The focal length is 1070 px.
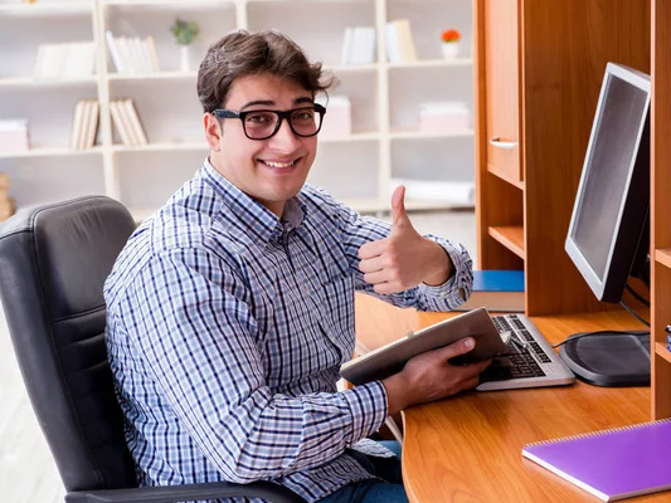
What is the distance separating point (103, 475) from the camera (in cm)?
163

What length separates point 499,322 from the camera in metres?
2.14

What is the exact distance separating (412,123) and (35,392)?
5691 millimetres

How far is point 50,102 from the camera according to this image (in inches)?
272

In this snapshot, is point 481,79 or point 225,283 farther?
point 481,79

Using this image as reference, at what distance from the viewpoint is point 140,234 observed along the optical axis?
163 centimetres

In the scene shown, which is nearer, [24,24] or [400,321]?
[400,321]

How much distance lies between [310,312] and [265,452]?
325mm

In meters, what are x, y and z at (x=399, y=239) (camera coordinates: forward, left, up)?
(1.83, -0.11, 0.02)

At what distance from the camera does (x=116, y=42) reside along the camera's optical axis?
6518mm

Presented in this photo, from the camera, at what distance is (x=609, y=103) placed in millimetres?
1980

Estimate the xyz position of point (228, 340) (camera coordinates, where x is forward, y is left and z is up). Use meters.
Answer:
(1.50, 0.15, -0.12)

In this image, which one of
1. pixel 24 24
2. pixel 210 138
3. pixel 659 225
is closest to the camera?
pixel 659 225

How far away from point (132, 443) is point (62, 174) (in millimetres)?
5592

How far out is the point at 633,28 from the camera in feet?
7.21

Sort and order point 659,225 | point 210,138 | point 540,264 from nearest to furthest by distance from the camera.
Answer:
1. point 659,225
2. point 210,138
3. point 540,264

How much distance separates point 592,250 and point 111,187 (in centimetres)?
512

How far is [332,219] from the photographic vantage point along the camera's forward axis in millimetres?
2010

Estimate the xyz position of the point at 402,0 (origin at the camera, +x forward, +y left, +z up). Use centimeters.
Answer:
(693, -43, 163)

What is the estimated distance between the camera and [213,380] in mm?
1485

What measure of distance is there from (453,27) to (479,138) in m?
4.33

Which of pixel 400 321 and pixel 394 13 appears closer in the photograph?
pixel 400 321

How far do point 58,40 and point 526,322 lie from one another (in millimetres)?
5410
